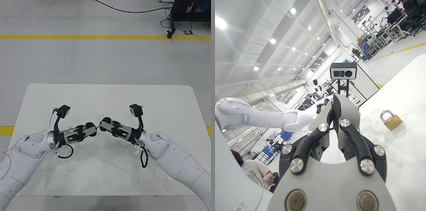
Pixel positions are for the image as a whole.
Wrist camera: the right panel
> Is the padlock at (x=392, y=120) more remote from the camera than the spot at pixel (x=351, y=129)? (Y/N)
Y
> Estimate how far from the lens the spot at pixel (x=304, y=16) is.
About 11.1 feet
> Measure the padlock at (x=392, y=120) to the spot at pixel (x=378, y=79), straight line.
About 9.3 feet
